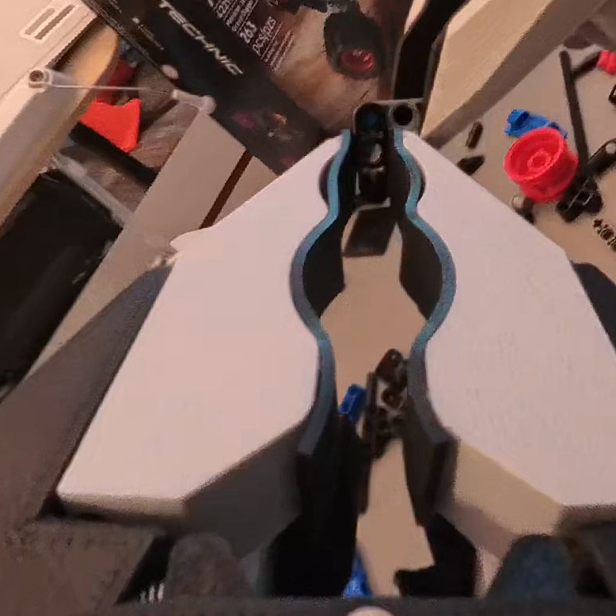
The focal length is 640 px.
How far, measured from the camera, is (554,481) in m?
0.067

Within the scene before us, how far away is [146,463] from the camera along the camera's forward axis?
0.073 meters

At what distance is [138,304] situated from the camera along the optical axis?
0.299 ft

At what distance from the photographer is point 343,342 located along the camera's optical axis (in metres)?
0.348

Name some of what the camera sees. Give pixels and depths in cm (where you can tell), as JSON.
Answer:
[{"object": "red wheel", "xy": [541, 163], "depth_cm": 28.4}, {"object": "blue pin", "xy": [370, 127]}]

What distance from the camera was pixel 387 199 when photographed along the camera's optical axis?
0.454 ft

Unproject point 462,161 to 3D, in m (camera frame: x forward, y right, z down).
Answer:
(0.339, 0.087, -0.083)

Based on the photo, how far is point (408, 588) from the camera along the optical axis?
0.836 feet

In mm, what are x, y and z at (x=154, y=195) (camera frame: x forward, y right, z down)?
(667, -154, -122)

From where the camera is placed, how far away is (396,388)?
0.985ft

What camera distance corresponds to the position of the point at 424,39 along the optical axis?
0.466ft
